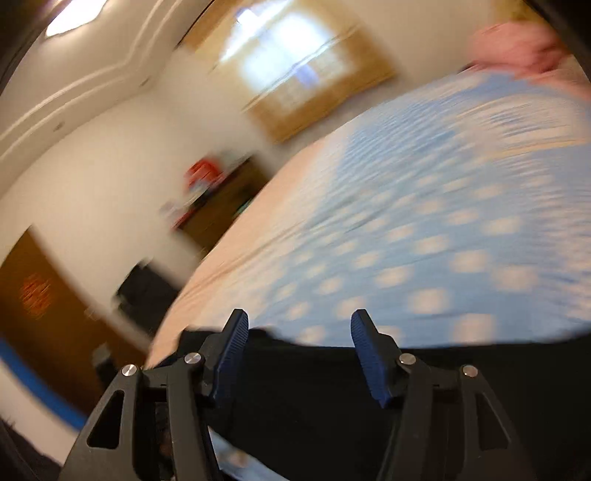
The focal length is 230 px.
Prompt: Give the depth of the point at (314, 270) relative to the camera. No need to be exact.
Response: 0.35 m.

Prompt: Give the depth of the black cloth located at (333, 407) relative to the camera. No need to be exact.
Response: 0.16 m.

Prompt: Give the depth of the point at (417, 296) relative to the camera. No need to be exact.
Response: 0.20 m.

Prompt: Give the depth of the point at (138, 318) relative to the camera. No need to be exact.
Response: 1.63 m.

